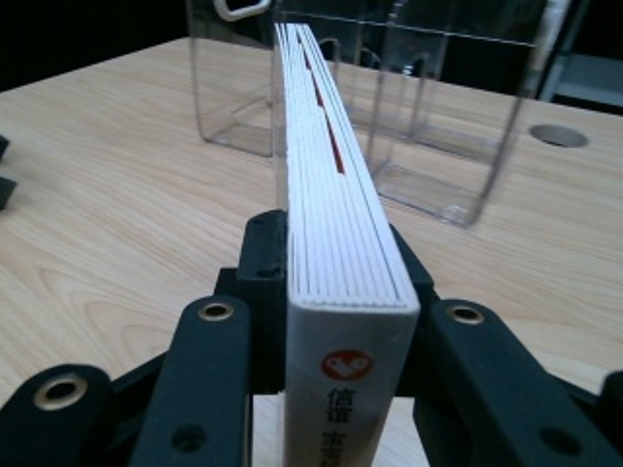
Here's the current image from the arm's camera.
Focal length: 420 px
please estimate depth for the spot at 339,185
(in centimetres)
About 9.1 centimetres.
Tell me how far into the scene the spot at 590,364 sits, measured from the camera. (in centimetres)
About 20.7 centimetres.
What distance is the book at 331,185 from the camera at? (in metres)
About 0.091 metres.
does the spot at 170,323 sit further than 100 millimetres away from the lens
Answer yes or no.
Yes.
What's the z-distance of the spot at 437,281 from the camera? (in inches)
About 9.7 inches.
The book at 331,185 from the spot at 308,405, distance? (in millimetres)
About 44 millimetres.
